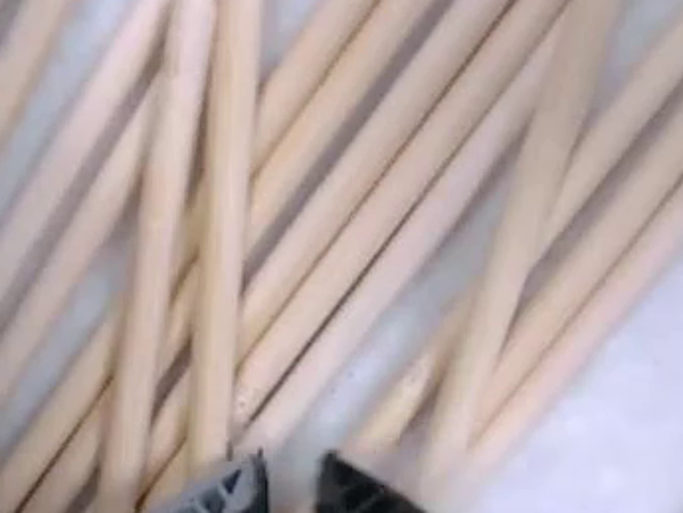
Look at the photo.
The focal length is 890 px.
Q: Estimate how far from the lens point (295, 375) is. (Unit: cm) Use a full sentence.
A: The distance between the lens and point (295, 375) is 12.8cm.
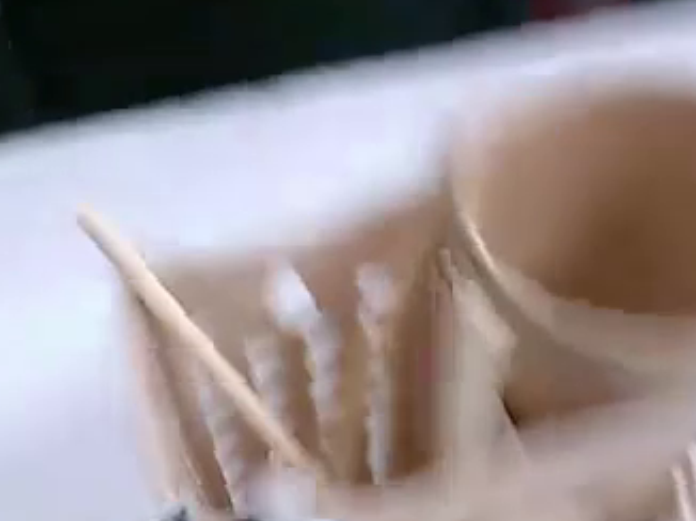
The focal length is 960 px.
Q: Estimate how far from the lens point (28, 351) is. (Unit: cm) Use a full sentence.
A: The distance between the lens and point (28, 351) is 39.3cm.
